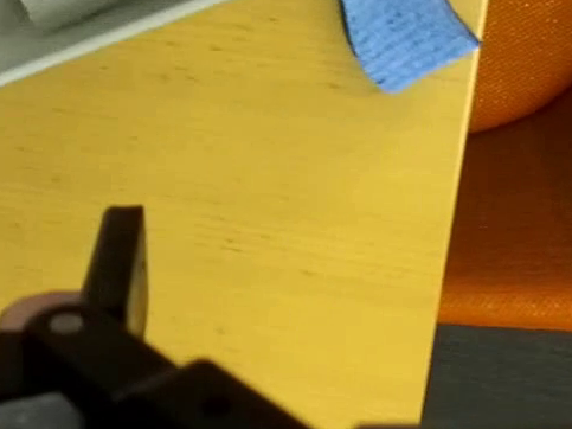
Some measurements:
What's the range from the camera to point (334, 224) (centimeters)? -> 61.5 cm
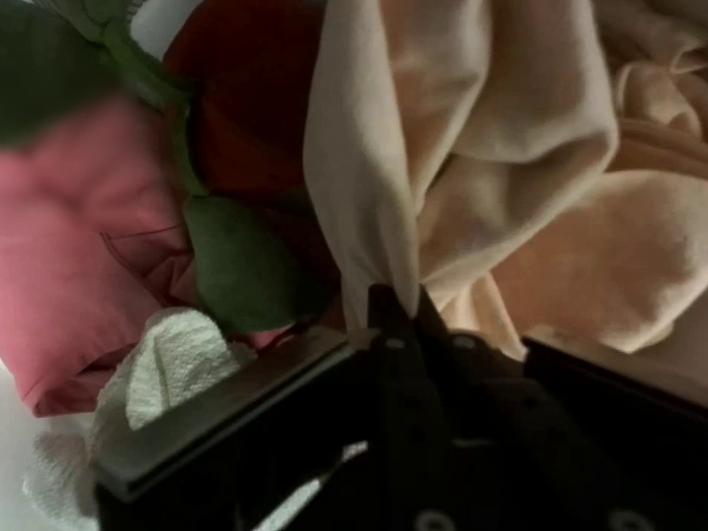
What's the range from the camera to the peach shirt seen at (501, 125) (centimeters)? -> 16.8 cm
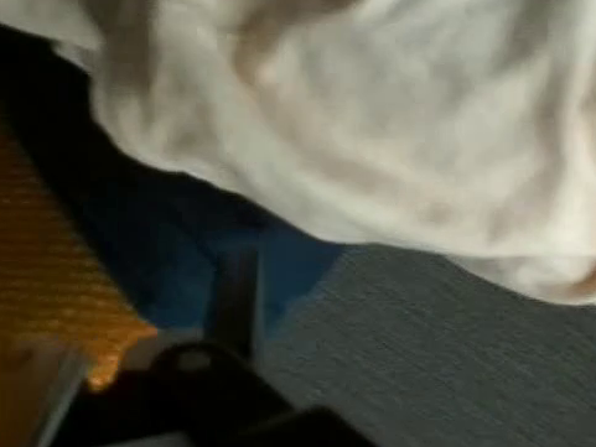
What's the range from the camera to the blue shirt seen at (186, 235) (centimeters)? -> 29.5 cm
